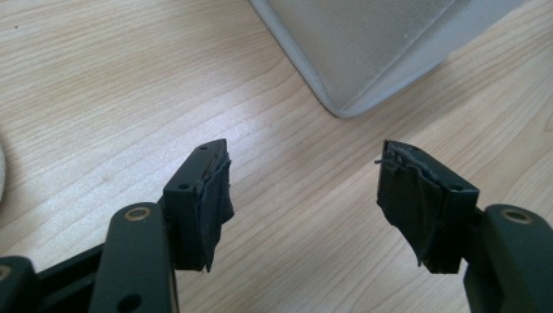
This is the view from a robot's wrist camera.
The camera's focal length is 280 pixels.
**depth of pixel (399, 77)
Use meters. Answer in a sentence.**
Pixel (399, 77) has a depth from the camera of 0.14 metres.

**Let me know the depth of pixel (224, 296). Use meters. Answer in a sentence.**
Pixel (224, 296) is at a depth of 0.12 metres.

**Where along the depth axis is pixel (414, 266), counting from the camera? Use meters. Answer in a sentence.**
In this image, the depth of pixel (414, 266) is roughly 0.15 metres.

